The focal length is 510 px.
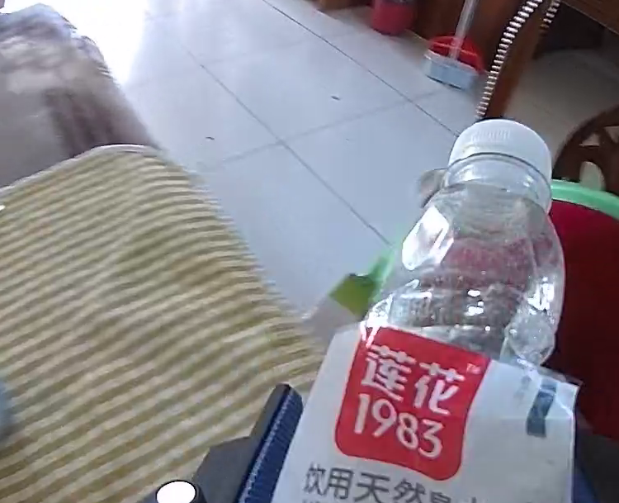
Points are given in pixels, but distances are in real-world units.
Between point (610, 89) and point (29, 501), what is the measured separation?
285.6 centimetres

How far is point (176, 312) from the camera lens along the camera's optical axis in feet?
0.926

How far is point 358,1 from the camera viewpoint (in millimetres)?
2447

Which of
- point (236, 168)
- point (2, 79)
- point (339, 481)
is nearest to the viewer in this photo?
point (339, 481)

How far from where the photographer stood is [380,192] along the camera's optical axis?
4.905ft

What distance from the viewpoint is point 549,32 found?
2.163 metres

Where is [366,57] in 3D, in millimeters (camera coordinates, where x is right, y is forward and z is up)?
(218, 2076, 837)

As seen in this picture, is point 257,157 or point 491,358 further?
point 257,157

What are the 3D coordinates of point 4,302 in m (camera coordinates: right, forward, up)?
(-0.194, 0.276, -0.029)

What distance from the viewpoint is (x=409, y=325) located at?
9.6cm

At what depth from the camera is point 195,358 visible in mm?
264

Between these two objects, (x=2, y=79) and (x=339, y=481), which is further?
(x=2, y=79)

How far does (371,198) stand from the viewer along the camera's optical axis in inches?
57.98

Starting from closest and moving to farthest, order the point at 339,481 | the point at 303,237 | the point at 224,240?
the point at 339,481 → the point at 224,240 → the point at 303,237

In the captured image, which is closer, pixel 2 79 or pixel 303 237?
pixel 2 79

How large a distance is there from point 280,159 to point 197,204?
1.239 m

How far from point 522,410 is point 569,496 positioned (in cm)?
1.9

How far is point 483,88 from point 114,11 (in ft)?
6.093

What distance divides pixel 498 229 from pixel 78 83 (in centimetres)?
44.8

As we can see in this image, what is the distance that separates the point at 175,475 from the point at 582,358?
31.0 centimetres

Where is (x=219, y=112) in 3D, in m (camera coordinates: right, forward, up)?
(-0.324, 1.714, 0.477)

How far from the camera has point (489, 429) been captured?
0.082m

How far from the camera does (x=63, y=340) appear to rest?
0.265m
